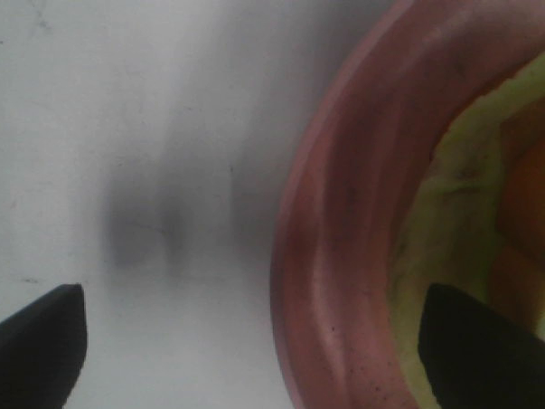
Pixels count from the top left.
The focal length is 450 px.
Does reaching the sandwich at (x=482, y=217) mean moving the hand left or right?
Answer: From what I can see, right.
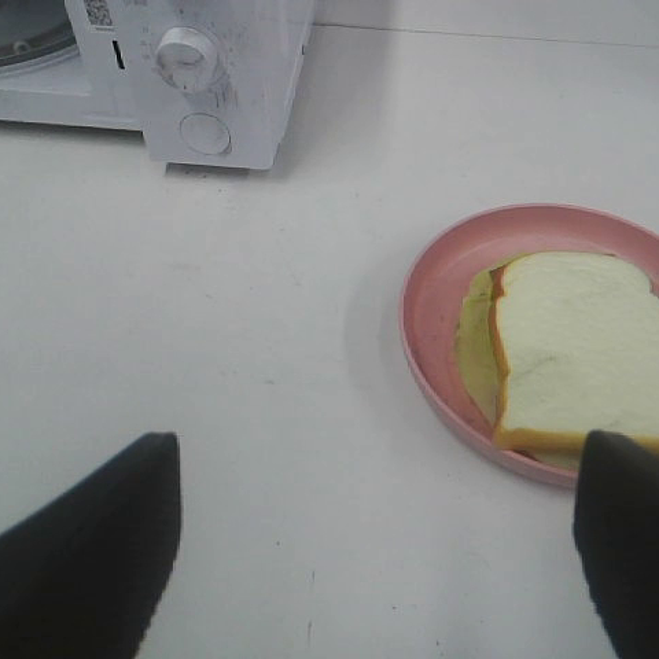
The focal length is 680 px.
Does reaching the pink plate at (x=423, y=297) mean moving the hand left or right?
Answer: From what I can see, right.
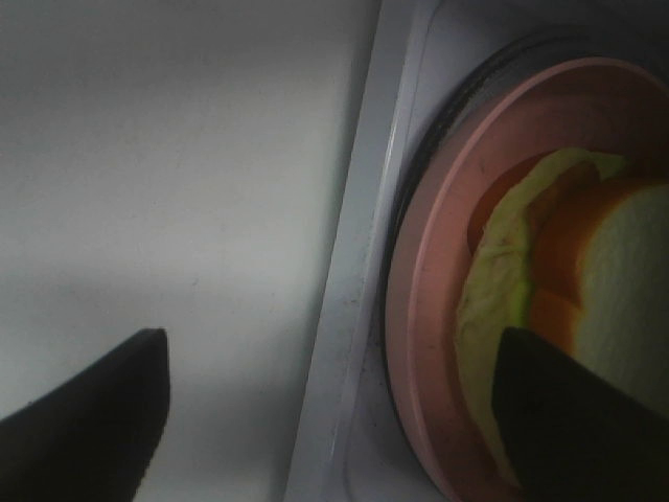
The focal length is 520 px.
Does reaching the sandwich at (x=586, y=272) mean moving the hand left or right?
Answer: From what I can see, right.
